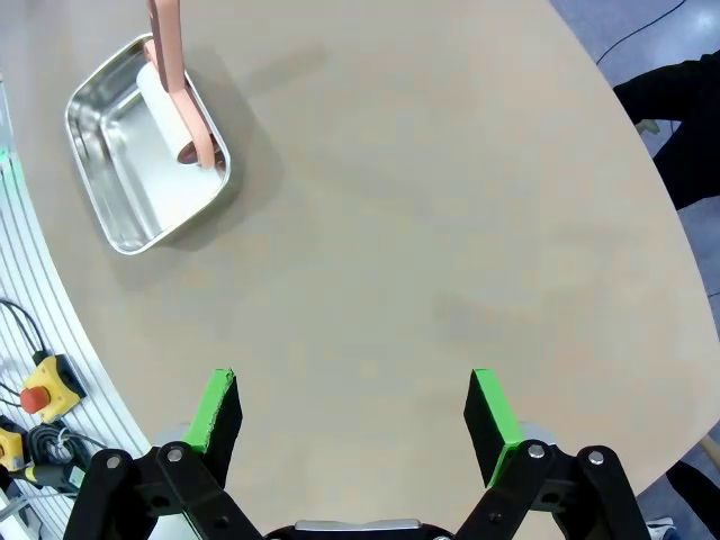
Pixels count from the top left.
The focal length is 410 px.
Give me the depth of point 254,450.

357 mm

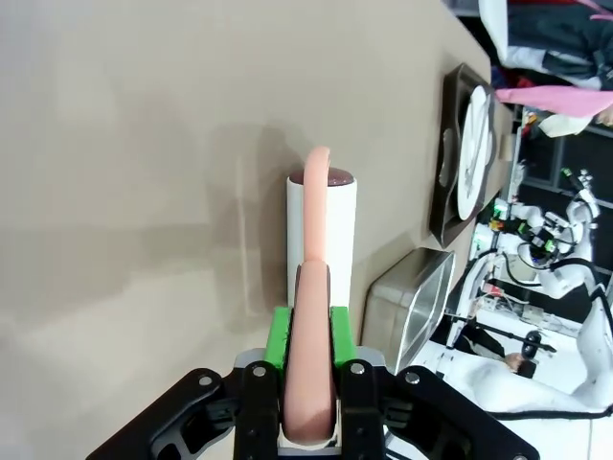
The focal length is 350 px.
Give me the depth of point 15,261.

104 mm

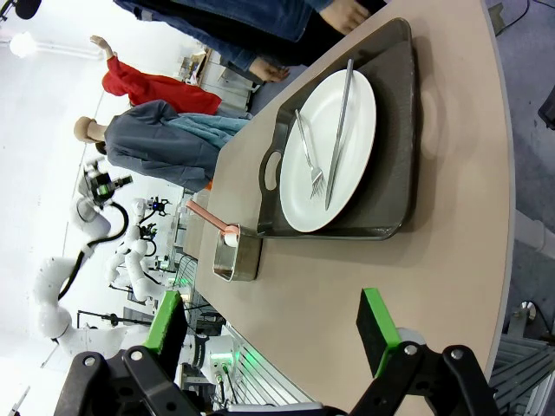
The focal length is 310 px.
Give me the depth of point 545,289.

771 mm

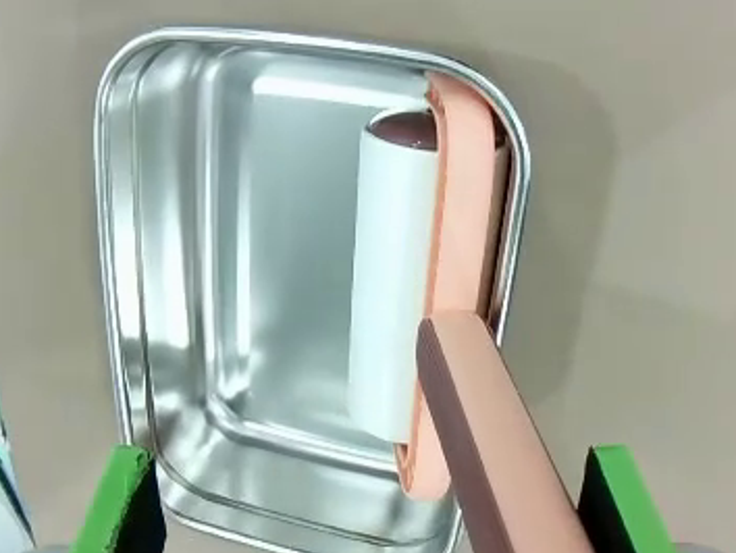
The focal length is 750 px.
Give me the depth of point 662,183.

233 mm

